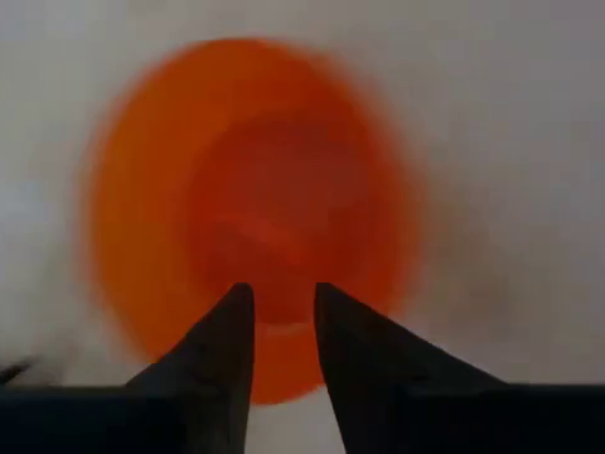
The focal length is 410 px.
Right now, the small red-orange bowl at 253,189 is 80 mm from the gripper tips.
